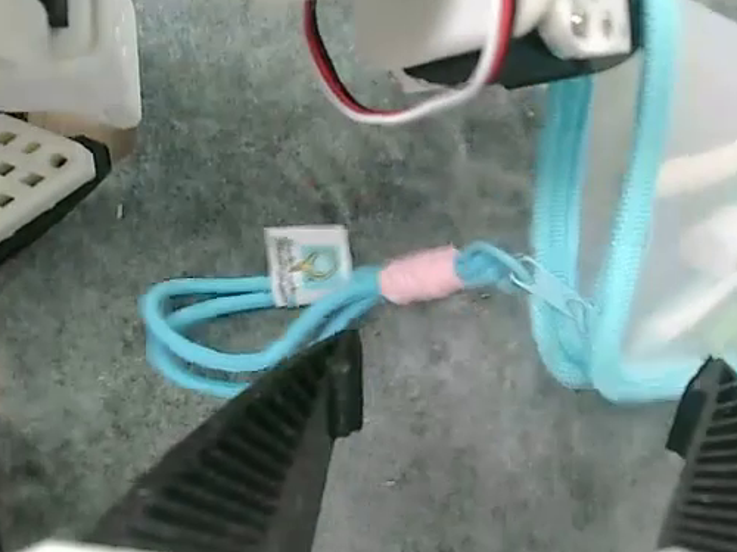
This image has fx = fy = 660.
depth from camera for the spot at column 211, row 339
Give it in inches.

9.7 inches

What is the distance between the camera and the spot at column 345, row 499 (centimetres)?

25.6 centimetres

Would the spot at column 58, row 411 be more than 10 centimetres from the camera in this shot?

Yes

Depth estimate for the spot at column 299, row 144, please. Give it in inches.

9.9 inches

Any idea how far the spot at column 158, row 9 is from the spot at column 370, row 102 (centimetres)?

8.2 centimetres

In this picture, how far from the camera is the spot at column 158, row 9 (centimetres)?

24.1 centimetres

